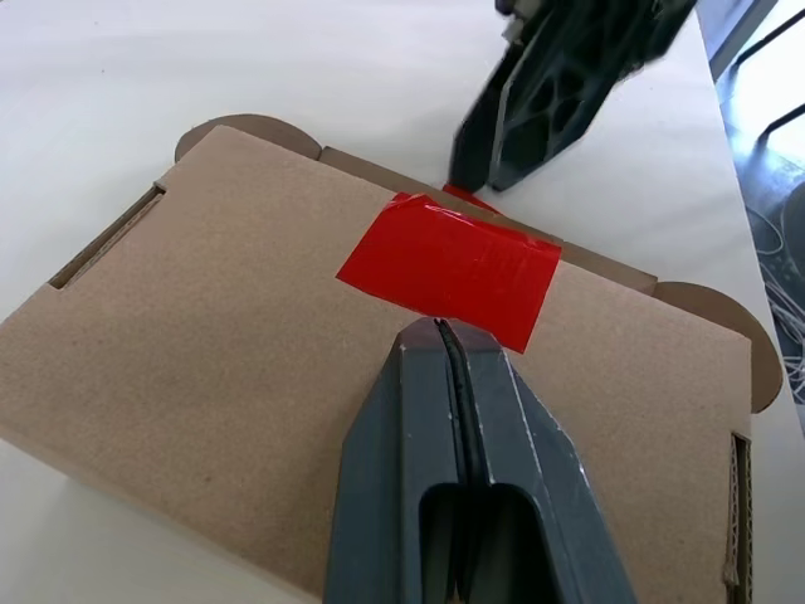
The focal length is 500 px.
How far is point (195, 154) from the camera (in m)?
0.132
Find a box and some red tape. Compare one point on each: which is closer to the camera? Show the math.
Box: pixel (191, 370), depth ≈ 9.4 cm
Red tape: pixel (429, 258), depth ≈ 11.7 cm
Compare the depths: 9.4 < 11.7
Answer: box
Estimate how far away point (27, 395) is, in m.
0.087
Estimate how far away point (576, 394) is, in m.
0.101
